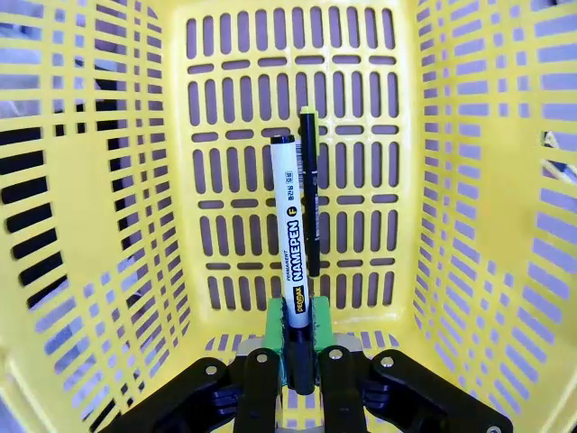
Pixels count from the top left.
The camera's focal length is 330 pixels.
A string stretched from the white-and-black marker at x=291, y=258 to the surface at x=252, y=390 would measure 0.056 meters.
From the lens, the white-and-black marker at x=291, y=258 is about 0.129 meters away.
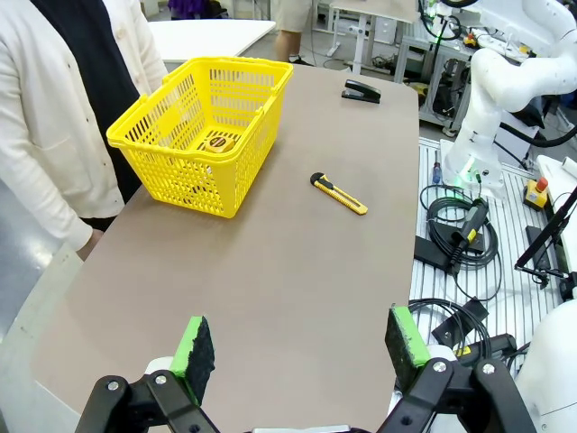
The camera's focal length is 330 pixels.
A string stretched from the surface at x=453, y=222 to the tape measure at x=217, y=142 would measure 0.656 meters.
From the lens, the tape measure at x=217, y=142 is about 0.764 meters away.
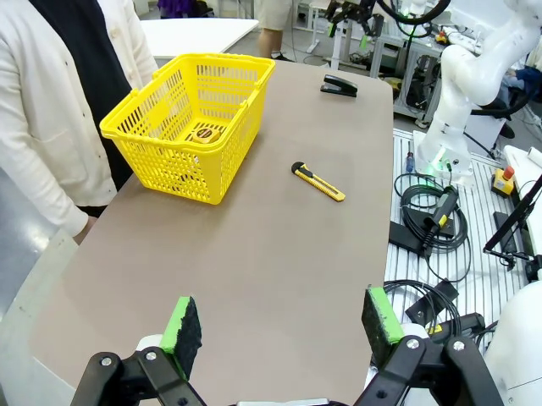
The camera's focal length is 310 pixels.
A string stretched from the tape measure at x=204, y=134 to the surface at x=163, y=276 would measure 0.397 meters.
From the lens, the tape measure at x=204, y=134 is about 0.765 meters away.
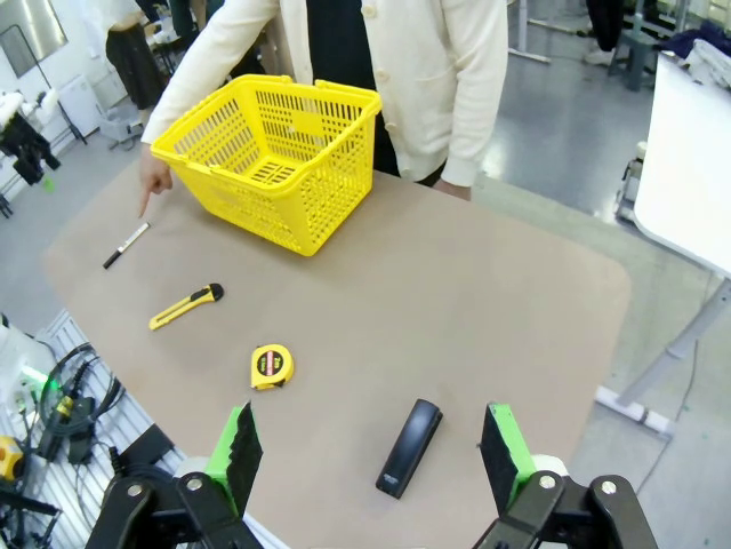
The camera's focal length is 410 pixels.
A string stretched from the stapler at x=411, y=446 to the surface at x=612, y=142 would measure 2.473 meters.
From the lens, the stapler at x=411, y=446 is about 0.433 meters away.
